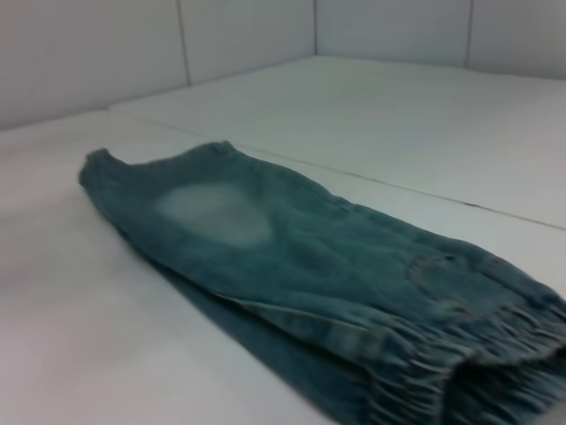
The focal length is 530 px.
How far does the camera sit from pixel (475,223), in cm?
48 cm
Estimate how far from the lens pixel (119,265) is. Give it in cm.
44 cm
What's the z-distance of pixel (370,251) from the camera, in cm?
40 cm
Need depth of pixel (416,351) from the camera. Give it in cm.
28 cm
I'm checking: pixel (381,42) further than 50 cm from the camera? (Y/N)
Y
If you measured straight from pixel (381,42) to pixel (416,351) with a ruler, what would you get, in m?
0.99 m
